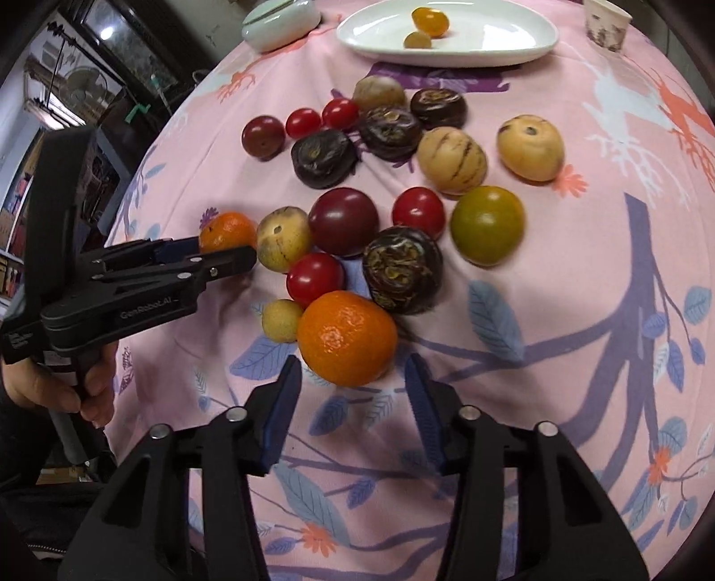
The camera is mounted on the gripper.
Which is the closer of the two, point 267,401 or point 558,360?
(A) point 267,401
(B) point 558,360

A

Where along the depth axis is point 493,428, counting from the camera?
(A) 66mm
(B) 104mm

A

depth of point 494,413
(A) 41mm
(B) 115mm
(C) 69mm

B

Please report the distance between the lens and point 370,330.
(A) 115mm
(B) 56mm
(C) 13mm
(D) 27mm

A

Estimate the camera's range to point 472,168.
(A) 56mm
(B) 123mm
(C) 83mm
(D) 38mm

B

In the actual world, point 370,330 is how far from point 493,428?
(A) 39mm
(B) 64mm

B

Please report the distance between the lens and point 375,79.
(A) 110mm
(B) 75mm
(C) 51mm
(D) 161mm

D

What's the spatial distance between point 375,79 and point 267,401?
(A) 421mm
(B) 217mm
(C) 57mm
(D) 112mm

B

